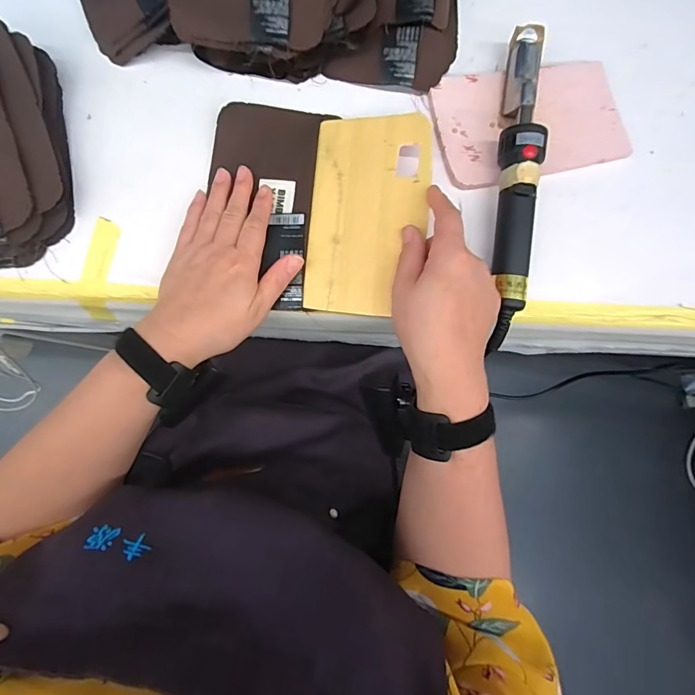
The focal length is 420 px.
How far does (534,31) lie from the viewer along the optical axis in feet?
1.288

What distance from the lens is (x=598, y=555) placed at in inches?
54.76

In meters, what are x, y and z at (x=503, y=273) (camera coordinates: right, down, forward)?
(0.132, -0.065, 0.371)

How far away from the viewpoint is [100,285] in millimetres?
360

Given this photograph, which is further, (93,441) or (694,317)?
(694,317)

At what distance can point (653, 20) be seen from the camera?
1.470 ft

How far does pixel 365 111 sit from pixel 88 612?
1.437 ft

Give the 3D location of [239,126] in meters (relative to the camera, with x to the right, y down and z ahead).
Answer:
(-0.105, -0.214, 0.381)

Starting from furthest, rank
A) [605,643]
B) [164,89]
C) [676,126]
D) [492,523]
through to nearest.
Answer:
[605,643] > [676,126] > [164,89] > [492,523]

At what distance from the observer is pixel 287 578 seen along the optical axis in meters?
0.279

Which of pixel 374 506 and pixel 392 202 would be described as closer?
pixel 392 202

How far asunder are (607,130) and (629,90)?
2.77 inches

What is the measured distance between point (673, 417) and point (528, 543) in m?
0.655

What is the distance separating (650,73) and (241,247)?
1.501 feet

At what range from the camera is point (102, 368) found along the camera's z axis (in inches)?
12.31

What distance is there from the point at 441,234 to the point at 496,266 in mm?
90

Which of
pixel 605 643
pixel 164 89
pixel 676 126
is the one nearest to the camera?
pixel 164 89

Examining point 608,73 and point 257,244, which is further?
point 608,73

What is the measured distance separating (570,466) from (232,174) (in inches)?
55.83

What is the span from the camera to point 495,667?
0.300 metres

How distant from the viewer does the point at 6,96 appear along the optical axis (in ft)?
1.089

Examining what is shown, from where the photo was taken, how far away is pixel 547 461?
147.4 cm

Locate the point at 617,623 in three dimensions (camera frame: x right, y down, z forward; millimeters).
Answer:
(762, 779, 1370)
